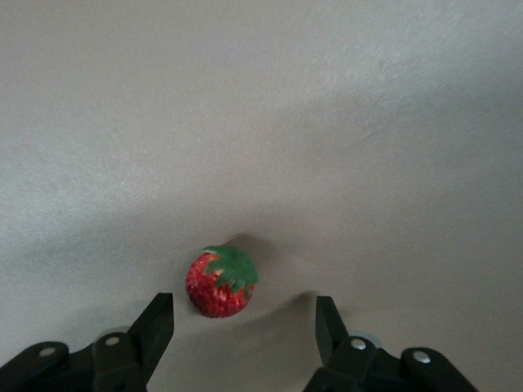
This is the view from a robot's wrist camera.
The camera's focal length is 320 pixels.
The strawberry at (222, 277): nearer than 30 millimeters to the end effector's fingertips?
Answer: No.
